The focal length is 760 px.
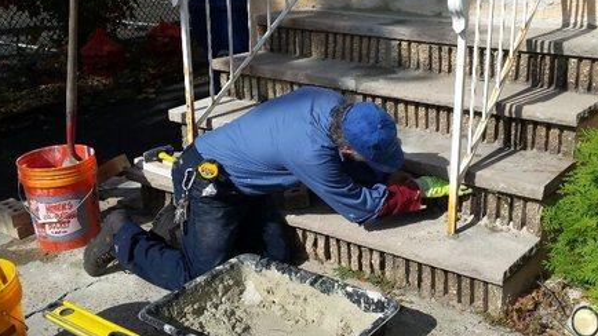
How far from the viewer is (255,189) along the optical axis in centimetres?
393

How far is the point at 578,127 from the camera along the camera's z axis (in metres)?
3.82

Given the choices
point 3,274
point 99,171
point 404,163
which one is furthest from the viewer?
point 99,171

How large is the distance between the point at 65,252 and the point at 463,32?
2650 millimetres

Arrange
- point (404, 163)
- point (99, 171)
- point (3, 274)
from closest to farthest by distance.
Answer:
point (3, 274) → point (404, 163) → point (99, 171)

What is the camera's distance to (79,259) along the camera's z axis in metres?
4.43

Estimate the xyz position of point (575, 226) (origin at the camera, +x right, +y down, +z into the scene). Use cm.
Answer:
(121, 26, 325)

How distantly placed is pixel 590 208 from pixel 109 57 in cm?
622

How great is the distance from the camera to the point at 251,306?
12.0 feet

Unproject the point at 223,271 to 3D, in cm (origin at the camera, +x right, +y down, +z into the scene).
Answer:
(-37, 51, 371)

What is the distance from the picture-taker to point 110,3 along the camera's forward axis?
8412mm

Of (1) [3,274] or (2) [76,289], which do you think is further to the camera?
(2) [76,289]

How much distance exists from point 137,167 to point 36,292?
3.50 feet

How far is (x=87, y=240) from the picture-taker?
455 centimetres

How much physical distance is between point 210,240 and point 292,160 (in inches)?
25.6

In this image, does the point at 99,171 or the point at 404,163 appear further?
the point at 99,171

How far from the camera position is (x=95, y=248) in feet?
13.8

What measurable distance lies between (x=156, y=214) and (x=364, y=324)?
1988 millimetres

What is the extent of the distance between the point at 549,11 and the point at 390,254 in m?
2.04

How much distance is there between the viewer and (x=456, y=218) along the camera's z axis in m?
3.80

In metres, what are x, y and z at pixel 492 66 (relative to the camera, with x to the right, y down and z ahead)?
(1.16, -0.61, 4.48)

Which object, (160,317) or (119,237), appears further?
(119,237)

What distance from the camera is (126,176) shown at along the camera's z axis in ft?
16.5
